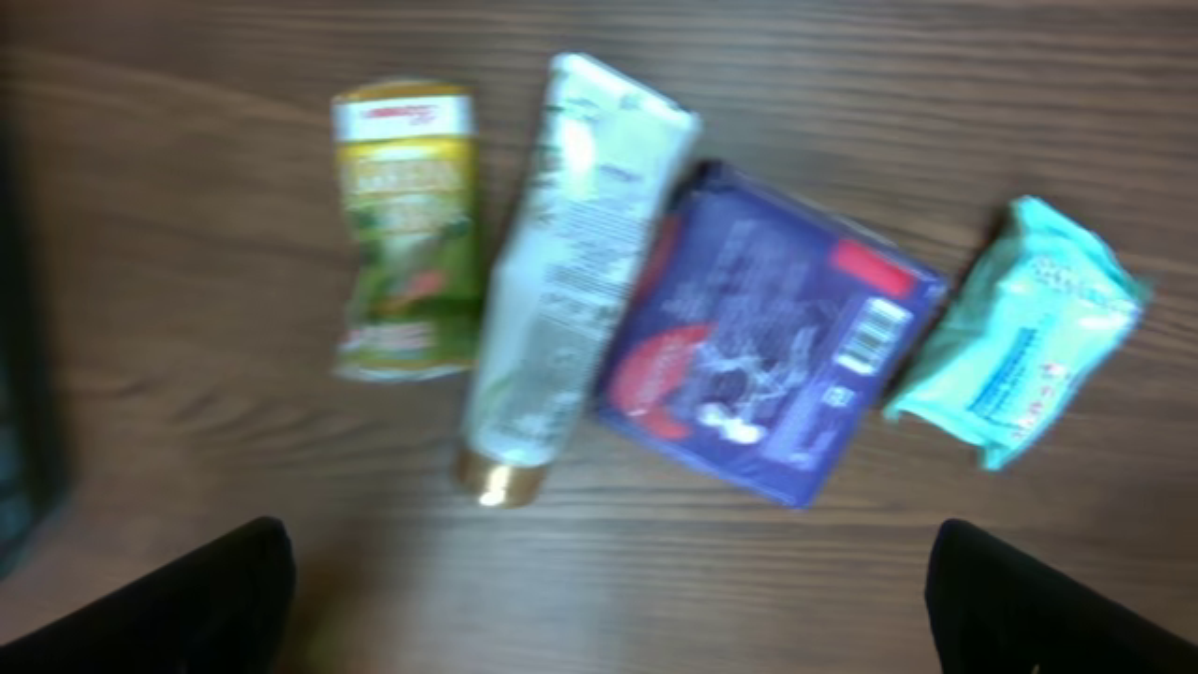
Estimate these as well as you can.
- Reading the picture like a line of English text, which of the purple pack at <783, 302> or the teal packet at <1041, 317> would you reach last?
= the teal packet
- Which direction, left or right, would the teal packet at <1041, 317> need to go to end up on the other side of the purple pack at <783, 302> as seen by the camera?
= left
- From the viewpoint of someone looking back toward the camera, is the barcode at <884, 317> left of the white tube at <618, 131>?
= yes
- If the white tube at <618, 131> had been mistakenly moved to exactly where the barcode at <884, 317> is, which way would it need to go back in the image, right or left?
= left
- In a top-to-bottom list of what's in the photo, would the white tube at <618, 131> be placed ahead of the teal packet at <1041, 317>?
= yes
